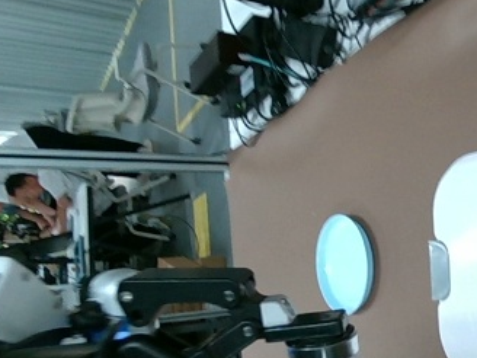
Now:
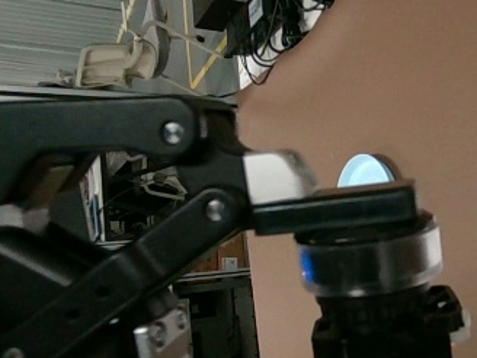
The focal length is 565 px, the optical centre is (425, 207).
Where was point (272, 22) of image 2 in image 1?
[262, 93]
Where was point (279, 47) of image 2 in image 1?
[268, 115]
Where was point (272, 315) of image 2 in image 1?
[257, 355]
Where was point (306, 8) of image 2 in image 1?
[292, 84]
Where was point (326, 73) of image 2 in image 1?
[309, 142]
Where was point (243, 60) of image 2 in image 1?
[234, 122]
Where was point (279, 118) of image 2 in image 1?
[267, 177]
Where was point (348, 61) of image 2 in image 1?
[328, 134]
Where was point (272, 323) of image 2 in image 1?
out of view
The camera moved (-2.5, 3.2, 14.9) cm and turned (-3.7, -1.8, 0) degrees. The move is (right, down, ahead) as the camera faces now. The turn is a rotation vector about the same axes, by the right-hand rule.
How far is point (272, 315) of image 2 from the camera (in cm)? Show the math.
Match in image 1: (257, 355)
Lens distortion: small
Without the rotation = (257, 355) rotated by (3.7, 1.8, 0) degrees = (278, 315)
Disparity in x = 278 - 272 = 6 px, too small to triangulate
Estimated depth ≈ 128.5 cm
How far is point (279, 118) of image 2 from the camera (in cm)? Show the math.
Match in image 1: (267, 177)
Lens distortion: small
Without the rotation = (267, 177) rotated by (3.7, 1.8, 0) degrees = (285, 141)
Disparity in y = 141 - 118 = 23 px
Pixels from centre = 141 - 207 = -66 px
Depth = (focal length · move down - pixels from centre · move ahead) / disparity = (565 · 3.2 - (-66) · 14.9) / 23 = (1808 - (-983.4)) / 23 = 2791.4 / 23 = 121.4 cm
